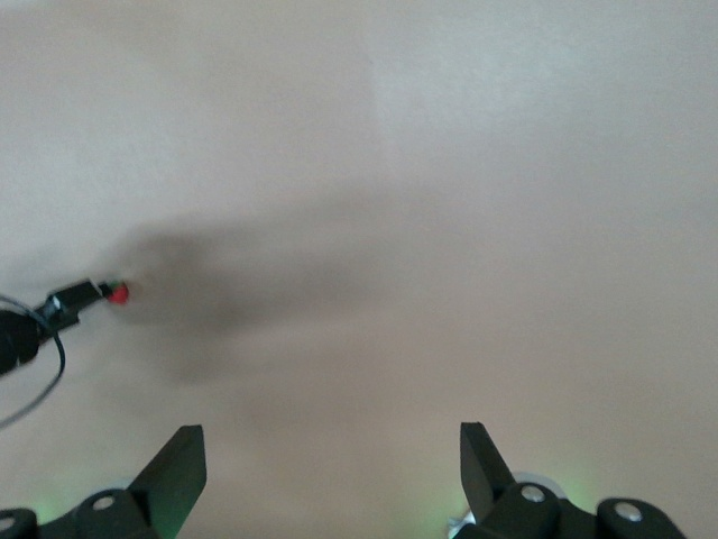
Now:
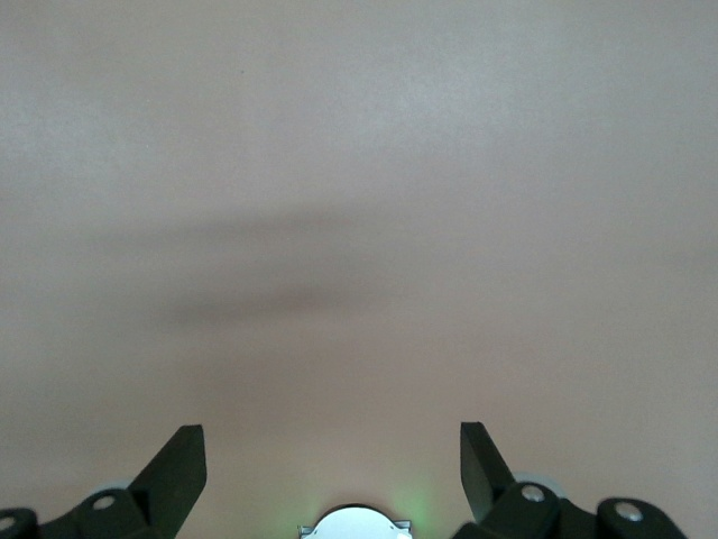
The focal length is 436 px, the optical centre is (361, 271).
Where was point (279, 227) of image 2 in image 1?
[419, 220]
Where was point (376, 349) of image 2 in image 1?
[525, 338]
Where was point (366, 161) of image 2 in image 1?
[508, 140]
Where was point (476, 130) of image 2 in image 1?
[632, 91]
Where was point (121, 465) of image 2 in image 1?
[272, 465]
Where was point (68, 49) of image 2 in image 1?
[203, 69]
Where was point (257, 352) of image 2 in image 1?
[400, 349]
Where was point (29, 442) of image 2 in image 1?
hidden
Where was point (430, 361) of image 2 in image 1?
[585, 345]
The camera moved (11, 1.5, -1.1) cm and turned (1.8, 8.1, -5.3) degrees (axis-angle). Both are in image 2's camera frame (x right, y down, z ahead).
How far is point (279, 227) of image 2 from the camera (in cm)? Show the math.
Match in image 1: (419, 220)
Lens distortion: small
Without the rotation = (419, 220) rotated by (-1.8, -8.1, 5.3) degrees = (361, 237)
Shift in x = 361 − 279 = 82 px
Pixels from centre = 361 − 361 = 0 px
Depth = (focal length × move right − pixels from centre × move ahead) / shift = (436 × 11 − 0 × (-1.1)) / 82 = (4796 − 0) / 82 = 4796 / 82 = 58.5 cm
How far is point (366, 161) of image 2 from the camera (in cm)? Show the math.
Match in image 1: (508, 140)
Lens distortion: small
Without the rotation = (508, 140) rotated by (-1.8, -8.1, 5.3) degrees = (451, 170)
Shift in x = 451 − 366 = 85 px
Pixels from centre = 451 − 361 = 90 px
Depth = (focal length × move right − pixels from centre × move ahead) / shift = (436 × 11 − 90 × (-1.1)) / 85 = (4796 − (-99)) / 85 = 4895 / 85 = 57.6 cm
